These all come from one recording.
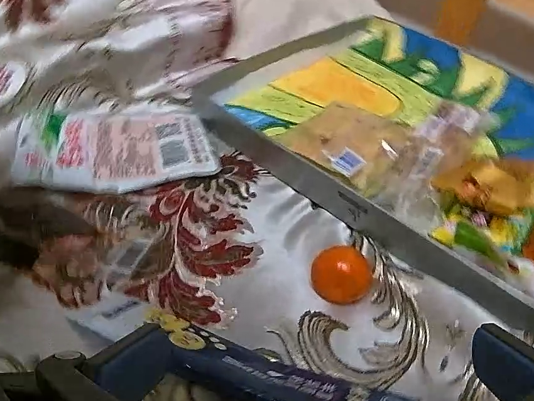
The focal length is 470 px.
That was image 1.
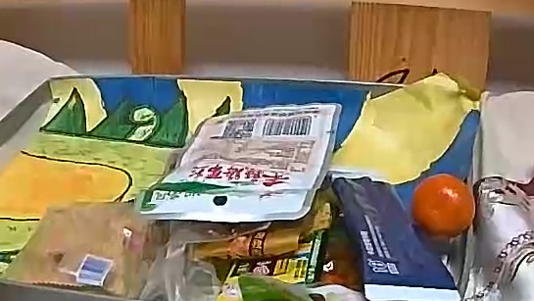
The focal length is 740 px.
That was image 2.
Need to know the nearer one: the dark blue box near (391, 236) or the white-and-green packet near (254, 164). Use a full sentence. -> For the dark blue box near (391, 236) versus the white-and-green packet near (254, 164), closer to the camera is the dark blue box.
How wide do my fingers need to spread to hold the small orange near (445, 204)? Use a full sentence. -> For the small orange near (445, 204), the width is 34 mm.
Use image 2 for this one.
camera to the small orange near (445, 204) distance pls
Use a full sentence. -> The z-distance from the camera to the small orange near (445, 204) is 369 mm.
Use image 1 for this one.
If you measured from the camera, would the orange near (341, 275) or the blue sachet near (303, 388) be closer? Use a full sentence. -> Depth-wise, of the orange near (341, 275) and the blue sachet near (303, 388), the nearer is the blue sachet.
